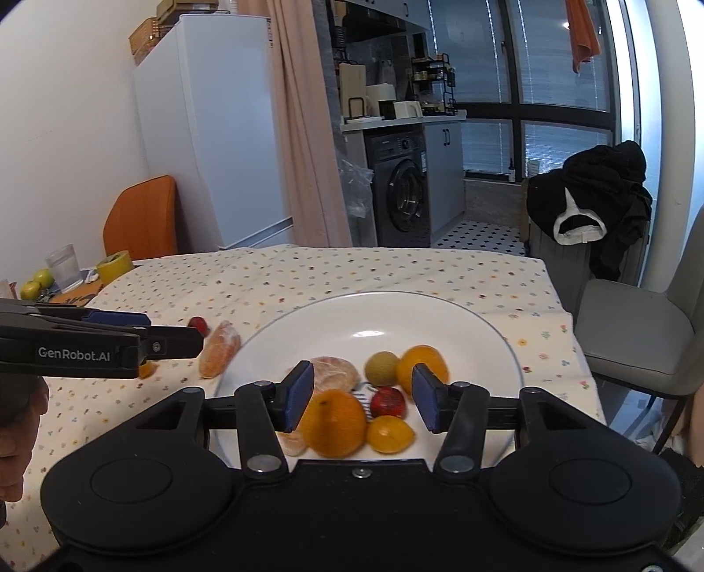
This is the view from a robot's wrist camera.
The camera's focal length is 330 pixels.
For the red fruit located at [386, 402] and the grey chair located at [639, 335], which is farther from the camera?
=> the grey chair
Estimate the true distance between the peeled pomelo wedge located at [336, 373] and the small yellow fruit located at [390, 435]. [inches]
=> approximately 2.8 inches
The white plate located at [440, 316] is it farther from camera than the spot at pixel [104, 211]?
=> no
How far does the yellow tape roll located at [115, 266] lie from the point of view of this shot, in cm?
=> approximately 50.2 centimetres
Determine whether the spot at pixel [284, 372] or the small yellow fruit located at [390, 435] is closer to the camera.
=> the small yellow fruit located at [390, 435]
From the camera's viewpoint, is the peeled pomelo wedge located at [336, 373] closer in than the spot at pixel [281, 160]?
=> yes
